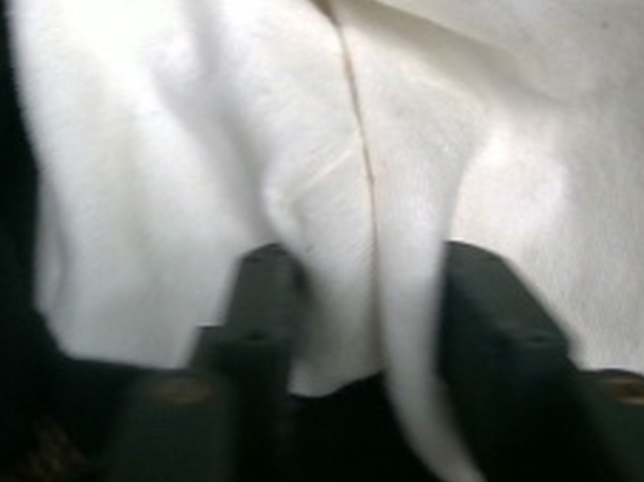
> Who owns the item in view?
Can't tell from the photo.
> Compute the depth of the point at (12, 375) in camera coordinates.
126 mm
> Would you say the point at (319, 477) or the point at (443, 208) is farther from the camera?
the point at (319, 477)
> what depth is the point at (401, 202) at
98 mm
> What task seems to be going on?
The gripper seems to be handling a piece of white fabric, perhaps to move or fold it.
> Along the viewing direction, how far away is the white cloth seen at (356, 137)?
101 mm
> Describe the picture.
A blurry close-up shows creased white fabric with a seam-like line down it, between two dark gripper fingers against a dark background.
